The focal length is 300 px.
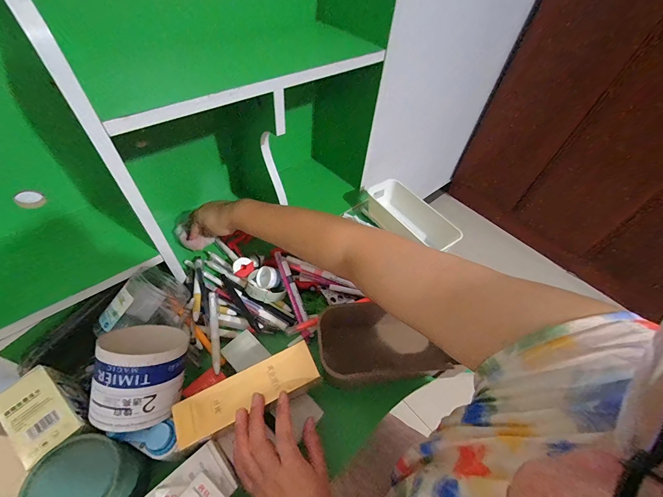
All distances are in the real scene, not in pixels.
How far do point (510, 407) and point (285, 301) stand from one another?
365 mm

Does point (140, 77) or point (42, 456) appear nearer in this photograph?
point (42, 456)

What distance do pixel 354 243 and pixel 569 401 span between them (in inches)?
9.26

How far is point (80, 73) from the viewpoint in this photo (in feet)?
1.82

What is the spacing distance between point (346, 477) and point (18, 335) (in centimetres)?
53.7

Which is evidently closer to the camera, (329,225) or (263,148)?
(329,225)

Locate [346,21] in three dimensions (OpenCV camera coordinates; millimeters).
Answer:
(26, -405, 527)

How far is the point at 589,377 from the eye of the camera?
0.18 m

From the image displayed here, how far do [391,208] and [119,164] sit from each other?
52.2 centimetres

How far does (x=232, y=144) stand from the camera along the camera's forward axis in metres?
0.61

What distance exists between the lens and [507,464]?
0.742 feet

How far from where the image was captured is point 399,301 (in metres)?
0.33

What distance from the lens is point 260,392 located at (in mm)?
357

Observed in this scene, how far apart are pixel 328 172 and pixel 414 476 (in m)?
0.63

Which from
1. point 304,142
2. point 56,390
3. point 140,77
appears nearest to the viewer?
point 56,390

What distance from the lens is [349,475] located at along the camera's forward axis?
0.52m

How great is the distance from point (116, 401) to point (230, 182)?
0.47 meters

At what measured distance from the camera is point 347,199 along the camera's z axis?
701mm

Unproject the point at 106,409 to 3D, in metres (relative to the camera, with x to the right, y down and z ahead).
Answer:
(-0.245, 0.176, 0.322)

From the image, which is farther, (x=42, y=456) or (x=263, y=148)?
(x=263, y=148)

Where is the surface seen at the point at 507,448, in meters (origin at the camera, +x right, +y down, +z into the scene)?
(0.135, 0.154, 0.227)

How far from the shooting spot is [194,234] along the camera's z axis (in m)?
0.56

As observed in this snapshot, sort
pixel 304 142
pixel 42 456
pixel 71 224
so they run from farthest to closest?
1. pixel 304 142
2. pixel 71 224
3. pixel 42 456
